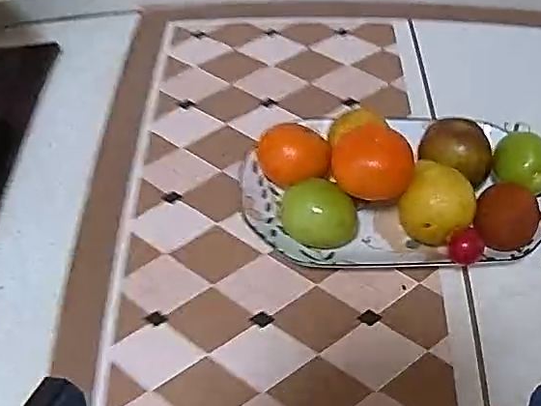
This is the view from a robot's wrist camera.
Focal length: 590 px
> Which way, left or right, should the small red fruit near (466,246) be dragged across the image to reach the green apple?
left
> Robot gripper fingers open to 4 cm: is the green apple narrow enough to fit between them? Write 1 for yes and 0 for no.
0
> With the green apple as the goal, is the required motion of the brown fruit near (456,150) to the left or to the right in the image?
left
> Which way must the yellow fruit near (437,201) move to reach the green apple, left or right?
left
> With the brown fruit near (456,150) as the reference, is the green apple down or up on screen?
down
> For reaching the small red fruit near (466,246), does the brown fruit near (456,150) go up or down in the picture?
down
